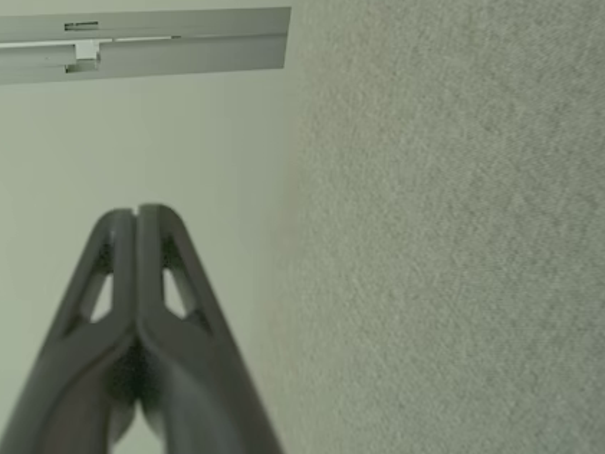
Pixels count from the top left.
<question>Compare the depth of point (582, 48) and point (298, 246); which is closer to the camera?</question>
<answer>Point (582, 48)</answer>
<question>Depth of point (387, 306) from the viewer?</question>
<answer>309 millimetres</answer>
<question>Compare the depth of point (559, 29) and point (285, 359). Which is farther?</question>
<answer>Point (285, 359)</answer>
<question>what is distance between point (507, 59) and point (387, 306)</question>
<answer>122 millimetres</answer>
<question>Tell me the distance from the viewpoint to point (507, 59).</question>
<answer>220 millimetres</answer>
<question>Need depth of point (351, 52) from the camera.</question>
<answer>333 millimetres</answer>
<question>Calculate the distance from point (298, 246) to point (559, 29).</question>
<answer>238 millimetres</answer>
